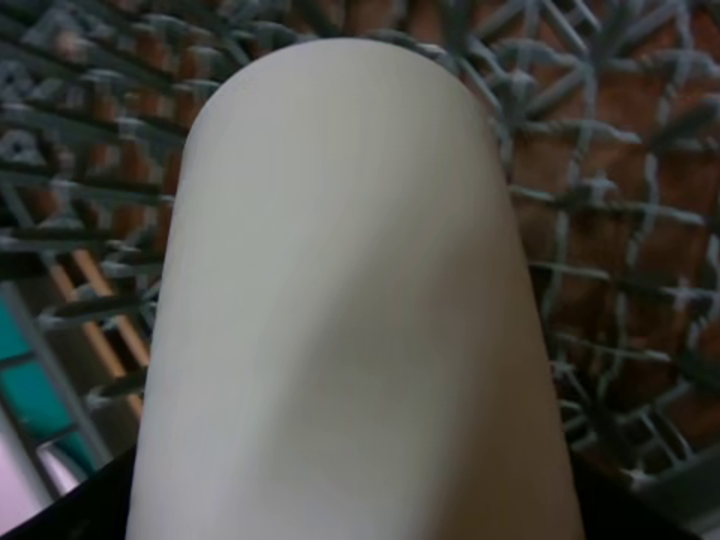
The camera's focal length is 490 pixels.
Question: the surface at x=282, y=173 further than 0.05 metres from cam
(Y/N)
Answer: Y.

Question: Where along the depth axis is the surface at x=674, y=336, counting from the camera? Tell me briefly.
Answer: Close to 0.253 metres.

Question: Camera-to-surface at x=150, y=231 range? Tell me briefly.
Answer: Somewhere near 0.327 metres.

